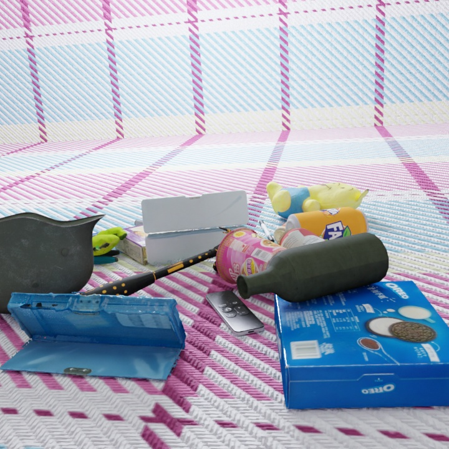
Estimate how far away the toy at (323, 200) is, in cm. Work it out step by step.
Edge pixels: (266, 191), (367, 193)
Real size ≈ 23.2 cm
Size in pixels = √((367 - 266)² + (193 - 191)²) = 101 px
Focal length ≈ 570 px
Distance from the camera = focal length × real size / size in pixels = 570 × 23.2 / 101 = 130.9 cm
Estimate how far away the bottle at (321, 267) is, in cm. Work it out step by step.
Edge pixels: (237, 288), (387, 253)
Real size ≈ 20.3 cm
Size in pixels = √((387 - 237)² + (288 - 253)²) = 154 px
Distance from the camera = focal length × real size / size in pixels = 570 × 20.3 / 154 = 75.1 cm
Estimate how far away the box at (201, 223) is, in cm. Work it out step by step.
Edge pixels: (143, 228), (248, 218)
Real size ≈ 19.7 cm
Size in pixels = √((248 - 143)² + (228 - 218)²) = 105 px
Distance from the camera = focal length × real size / size in pixels = 570 × 19.7 / 105 = 106.9 cm
